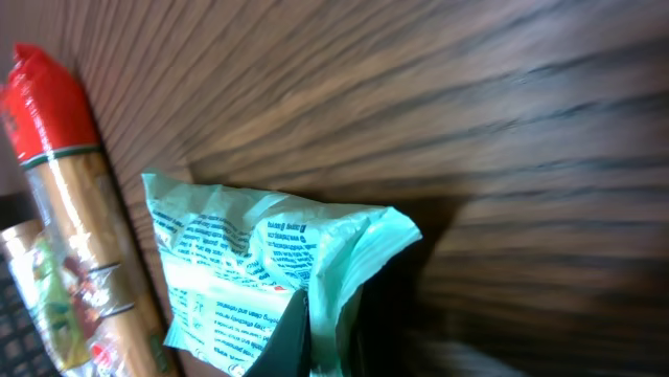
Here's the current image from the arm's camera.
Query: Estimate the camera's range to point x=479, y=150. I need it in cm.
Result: approximately 7.1 cm
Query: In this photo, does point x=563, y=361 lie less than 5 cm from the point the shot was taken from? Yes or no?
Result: no
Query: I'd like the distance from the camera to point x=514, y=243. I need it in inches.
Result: approximately 2.8 in
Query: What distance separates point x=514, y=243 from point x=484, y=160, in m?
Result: approximately 0.019 m
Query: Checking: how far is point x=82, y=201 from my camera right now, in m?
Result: approximately 0.209 m
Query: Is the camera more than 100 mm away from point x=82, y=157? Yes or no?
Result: yes
